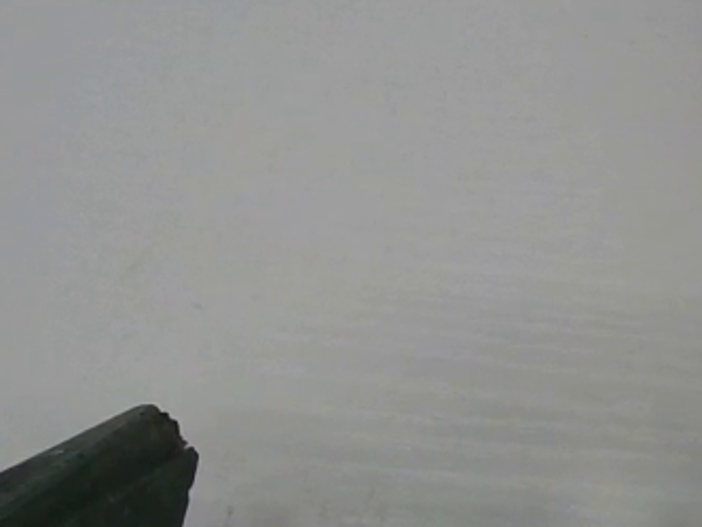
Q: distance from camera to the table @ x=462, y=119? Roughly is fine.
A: Approximately 0.23 meters
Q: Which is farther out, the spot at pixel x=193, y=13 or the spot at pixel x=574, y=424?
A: The spot at pixel x=193, y=13
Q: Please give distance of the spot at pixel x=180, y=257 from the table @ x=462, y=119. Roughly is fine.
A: Approximately 0.07 meters
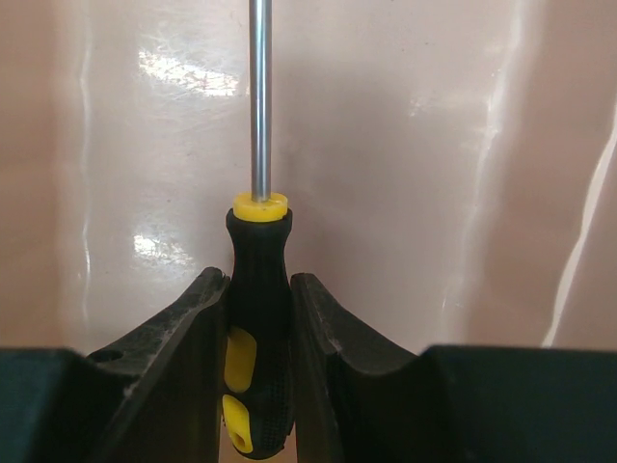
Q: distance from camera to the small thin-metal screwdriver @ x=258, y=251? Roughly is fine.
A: Approximately 0.12 meters
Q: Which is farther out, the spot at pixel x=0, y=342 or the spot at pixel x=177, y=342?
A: The spot at pixel x=0, y=342
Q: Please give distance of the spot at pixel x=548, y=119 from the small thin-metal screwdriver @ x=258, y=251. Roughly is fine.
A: Approximately 0.11 meters
